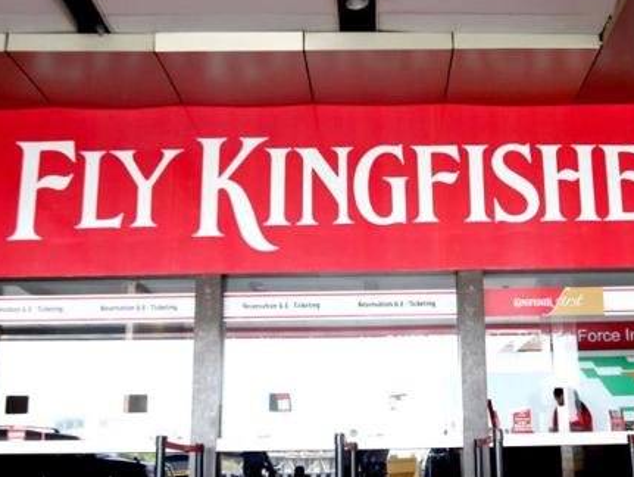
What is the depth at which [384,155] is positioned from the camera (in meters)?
6.74

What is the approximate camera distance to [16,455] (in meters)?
6.08

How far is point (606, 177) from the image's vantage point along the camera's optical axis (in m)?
6.73

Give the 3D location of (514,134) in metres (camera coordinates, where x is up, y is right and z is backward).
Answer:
(0.83, 1.59, -6.83)

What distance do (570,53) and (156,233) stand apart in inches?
132

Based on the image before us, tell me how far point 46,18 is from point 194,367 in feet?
8.96

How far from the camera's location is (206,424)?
6103 mm

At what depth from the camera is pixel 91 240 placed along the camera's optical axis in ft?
21.3

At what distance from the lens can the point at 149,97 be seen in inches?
263

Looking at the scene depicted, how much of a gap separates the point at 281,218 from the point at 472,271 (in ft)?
5.06

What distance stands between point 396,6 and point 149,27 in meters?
1.74

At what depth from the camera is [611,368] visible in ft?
21.3

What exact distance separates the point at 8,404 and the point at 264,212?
249 centimetres

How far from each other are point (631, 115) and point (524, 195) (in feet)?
3.81

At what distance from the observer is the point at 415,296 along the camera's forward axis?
653cm

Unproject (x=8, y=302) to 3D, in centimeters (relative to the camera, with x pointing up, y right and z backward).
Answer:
(-51, -247, -650)

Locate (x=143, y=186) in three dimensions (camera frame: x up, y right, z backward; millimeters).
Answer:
(420, -1397, -6624)

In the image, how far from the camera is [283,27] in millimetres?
5955
